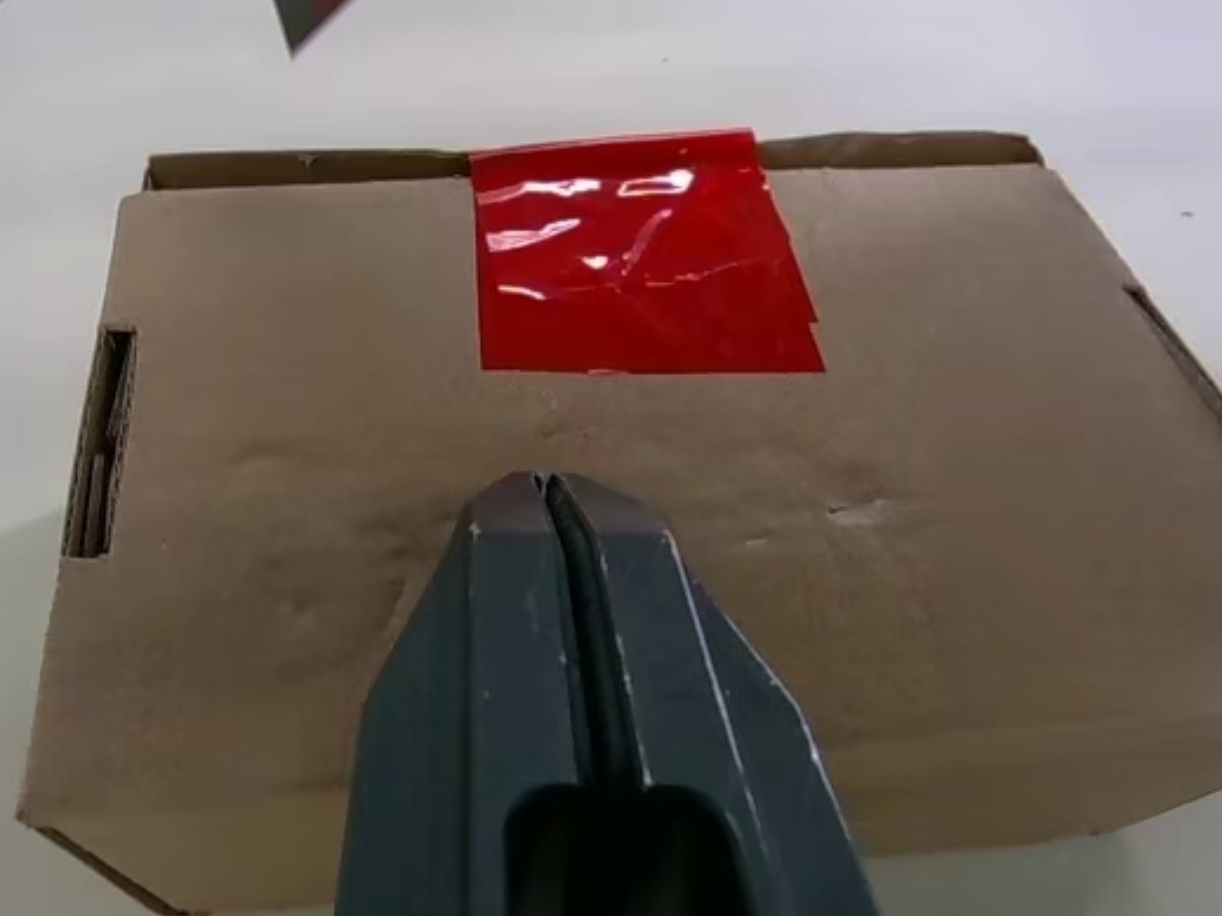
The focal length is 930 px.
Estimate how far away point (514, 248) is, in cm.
12.7
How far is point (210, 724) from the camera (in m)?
0.091
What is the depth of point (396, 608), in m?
0.094
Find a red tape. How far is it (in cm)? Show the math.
Position in the image: (632, 255)
Edges: (476, 264), (791, 250)
Size in pixels = √((791 - 476)² + (264 - 250)²) = 315 px
Actual size ≈ 4.4 cm
Depth = focal length × actual size / size in pixels = 930 × 4.4 / 315 = 13.0 cm
